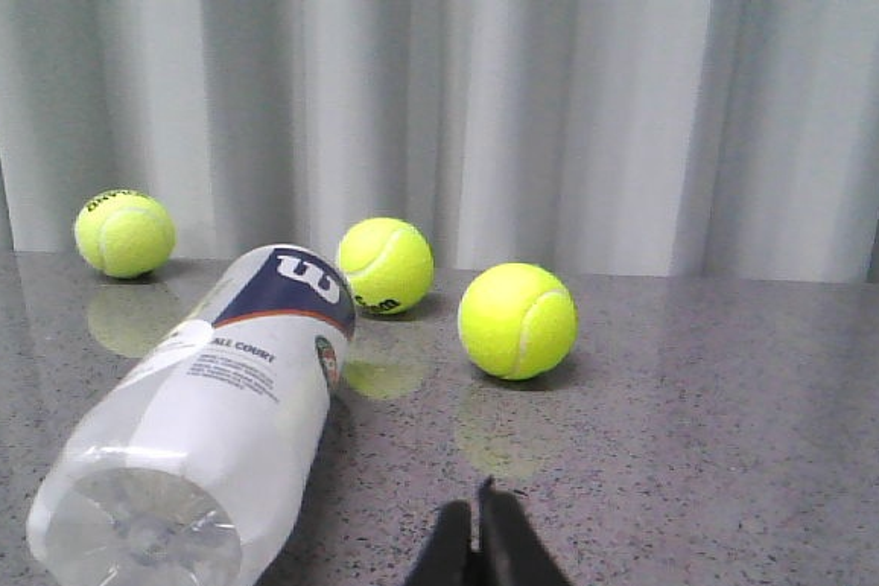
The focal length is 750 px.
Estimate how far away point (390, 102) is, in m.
0.628
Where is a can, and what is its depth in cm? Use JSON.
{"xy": [213, 436], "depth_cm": 22.7}
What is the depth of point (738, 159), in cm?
65.1
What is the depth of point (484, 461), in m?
0.343
